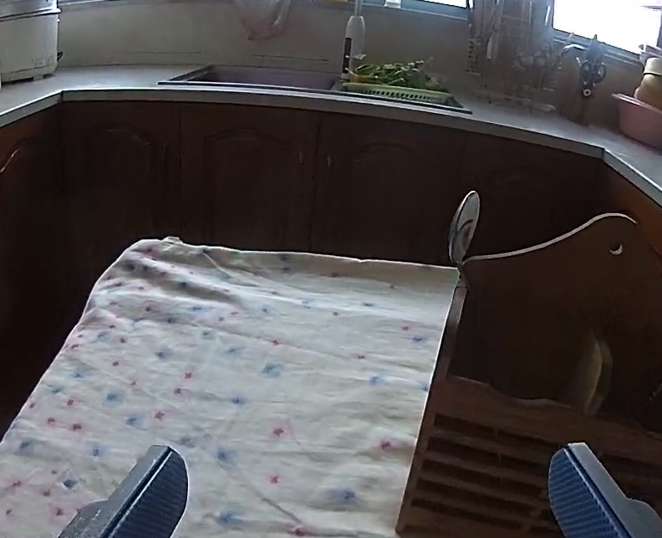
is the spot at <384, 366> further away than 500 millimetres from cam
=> no
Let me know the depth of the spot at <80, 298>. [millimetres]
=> 1476
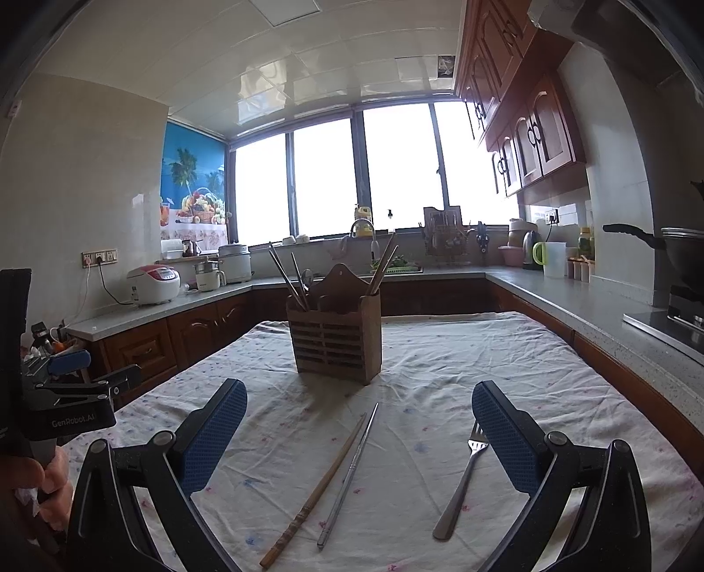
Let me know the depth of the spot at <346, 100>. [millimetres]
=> 1903
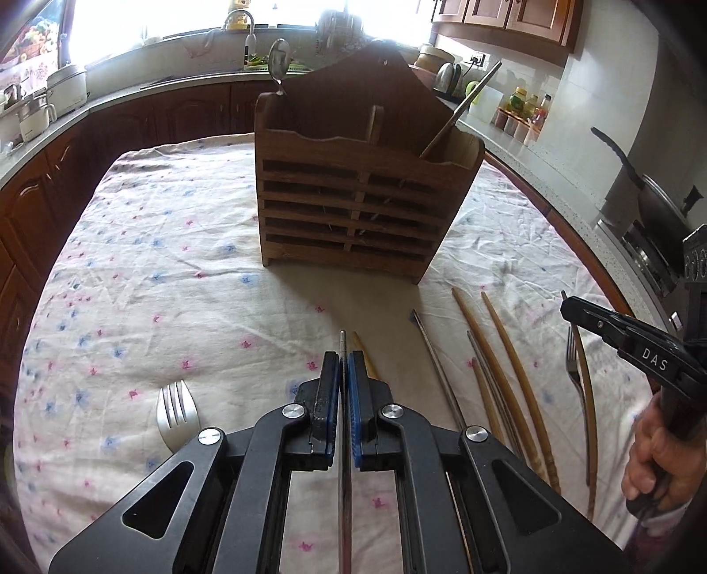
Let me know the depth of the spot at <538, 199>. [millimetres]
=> 462
